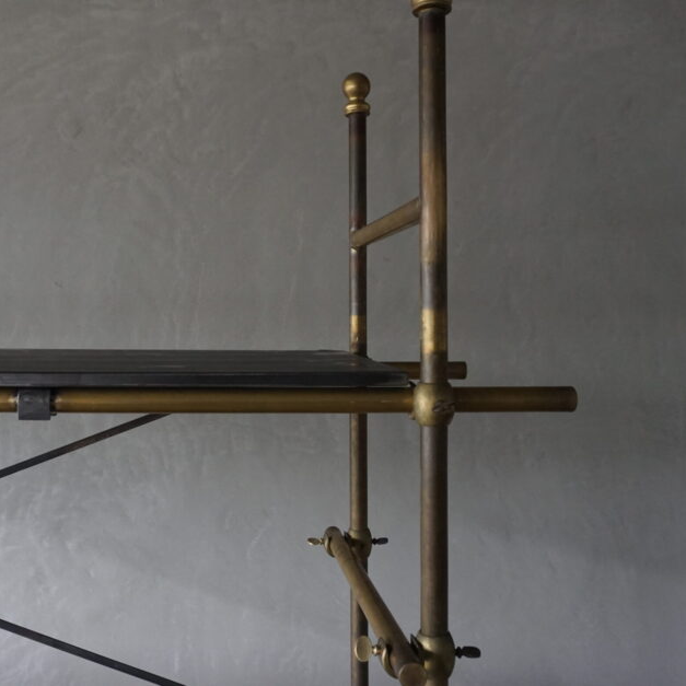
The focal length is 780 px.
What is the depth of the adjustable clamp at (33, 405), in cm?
91.5
